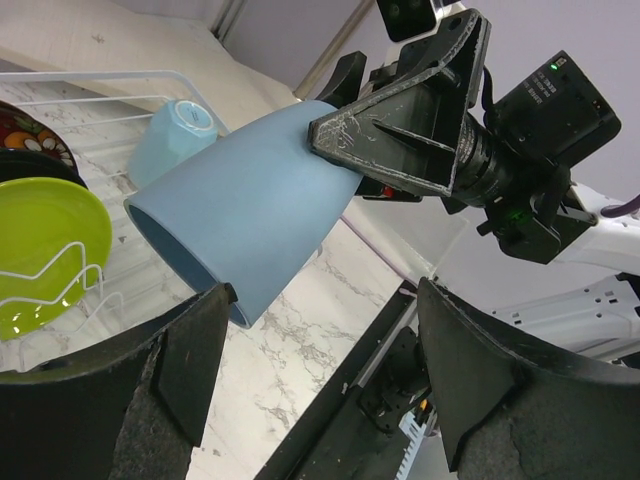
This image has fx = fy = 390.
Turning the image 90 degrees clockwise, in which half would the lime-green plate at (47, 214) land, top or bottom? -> top
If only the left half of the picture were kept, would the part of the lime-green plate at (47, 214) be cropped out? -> no
